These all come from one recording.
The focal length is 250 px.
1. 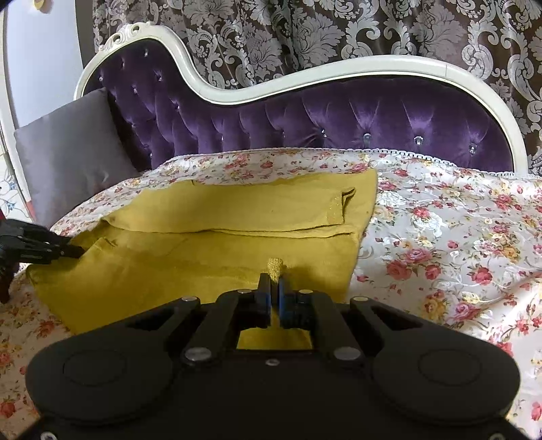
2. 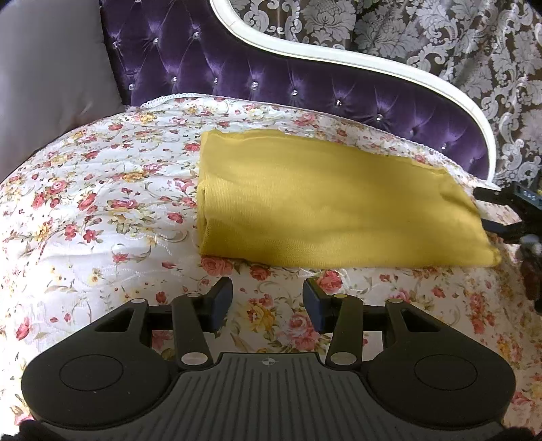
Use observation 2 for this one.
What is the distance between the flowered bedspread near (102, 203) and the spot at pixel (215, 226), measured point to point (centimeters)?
~10.9 centimeters
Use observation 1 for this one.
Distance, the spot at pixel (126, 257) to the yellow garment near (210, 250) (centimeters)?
roughly 11.9 centimeters
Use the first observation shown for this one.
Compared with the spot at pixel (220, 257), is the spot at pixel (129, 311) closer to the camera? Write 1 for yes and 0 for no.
1
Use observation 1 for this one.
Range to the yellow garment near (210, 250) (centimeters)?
It's 26.9 centimeters away.
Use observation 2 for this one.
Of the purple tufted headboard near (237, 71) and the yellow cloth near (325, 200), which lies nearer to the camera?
Closer: the yellow cloth
